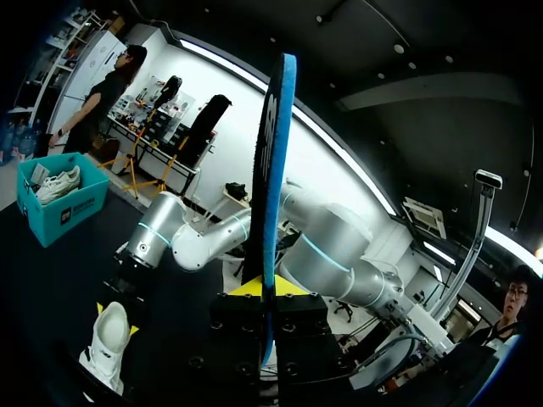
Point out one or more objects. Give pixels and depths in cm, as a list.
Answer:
- insole (274, 169): 7.5 cm

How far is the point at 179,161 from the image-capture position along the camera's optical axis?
2.305 m

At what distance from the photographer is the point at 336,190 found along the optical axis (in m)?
3.563

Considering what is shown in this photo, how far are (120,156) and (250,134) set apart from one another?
222.7cm

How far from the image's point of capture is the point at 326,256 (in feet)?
0.951

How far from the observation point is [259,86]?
248.8 centimetres

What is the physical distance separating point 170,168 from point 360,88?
3266 millimetres

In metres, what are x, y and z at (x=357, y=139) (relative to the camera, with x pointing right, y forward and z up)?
(1.683, 2.963, 1.315)

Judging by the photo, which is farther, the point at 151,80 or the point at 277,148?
the point at 151,80

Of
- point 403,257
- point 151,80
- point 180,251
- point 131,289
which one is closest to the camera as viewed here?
point 131,289

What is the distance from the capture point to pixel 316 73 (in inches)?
94.86

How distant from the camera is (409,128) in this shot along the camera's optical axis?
2.041 metres

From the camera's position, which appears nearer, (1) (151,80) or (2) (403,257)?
(1) (151,80)

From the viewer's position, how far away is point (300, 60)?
2283mm

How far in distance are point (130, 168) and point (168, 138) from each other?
2.913 ft

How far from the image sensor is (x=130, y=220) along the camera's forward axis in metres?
0.661

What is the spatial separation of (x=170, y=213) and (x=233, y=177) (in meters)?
2.737

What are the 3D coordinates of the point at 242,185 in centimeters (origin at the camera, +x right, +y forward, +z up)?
(-43.7, 281.6, 36.3)
